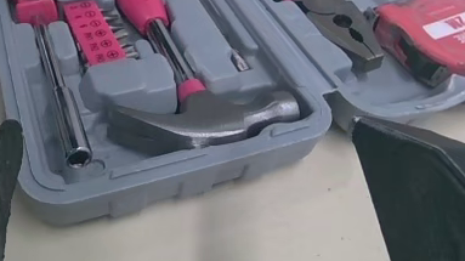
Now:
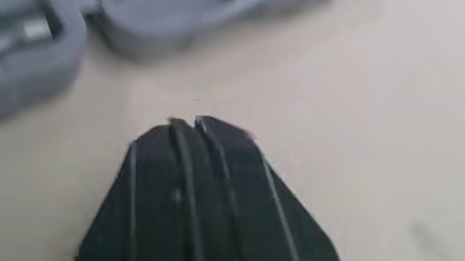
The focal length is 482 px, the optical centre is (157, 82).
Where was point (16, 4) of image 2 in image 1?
[259, 84]
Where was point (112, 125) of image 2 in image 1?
[349, 193]
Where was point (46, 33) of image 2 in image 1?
[295, 109]
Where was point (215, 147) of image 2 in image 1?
on the gripper
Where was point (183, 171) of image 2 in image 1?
on the gripper
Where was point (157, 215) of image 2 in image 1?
on the gripper
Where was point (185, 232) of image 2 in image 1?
on the gripper
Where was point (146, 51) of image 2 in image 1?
hidden
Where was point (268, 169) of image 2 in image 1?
on the gripper
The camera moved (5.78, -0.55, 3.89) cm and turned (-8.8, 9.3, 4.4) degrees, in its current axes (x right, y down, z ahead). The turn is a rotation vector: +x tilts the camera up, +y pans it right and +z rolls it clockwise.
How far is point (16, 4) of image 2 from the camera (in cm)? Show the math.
In image 1: (259, 84)
Lens distortion: small
With the camera's turn undone = (259, 84) rotated by (8.8, -9.3, -4.4) degrees = (177, 5)
Disparity in x = 177 - 16 = 161 px
Pixels from centre = 177 - 157 = 20 px
Depth = (focal length * move right - pixels from centre * move ahead) / disparity = (482 * 5.78 - 20 * 3.89) / 161 = (2785.96 - 77.8) / 161 = 2708.16 / 161 = 16.8 cm
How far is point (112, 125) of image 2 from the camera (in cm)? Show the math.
In image 1: (349, 193)
Lens distortion: small
With the camera's turn undone = (349, 193) rotated by (8.8, -9.3, -4.4) degrees = (265, 103)
Disparity in x = 265 - 112 = 153 px
Pixels from centre = 265 - 157 = 108 px
Depth = (focal length * move right - pixels from centre * move ahead) / disparity = (482 * 5.78 - 108 * 3.89) / 153 = (2785.96 - 420.12) / 153 = 2365.84 / 153 = 15.5 cm
